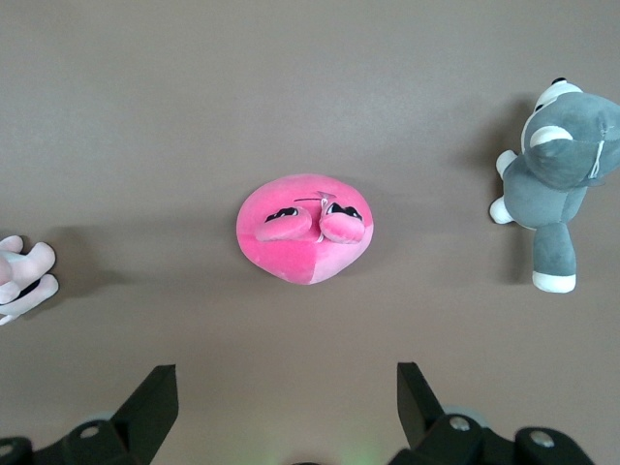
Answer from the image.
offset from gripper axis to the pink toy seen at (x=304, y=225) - right 0.005m, up 0.040m
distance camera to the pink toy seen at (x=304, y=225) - 0.415m
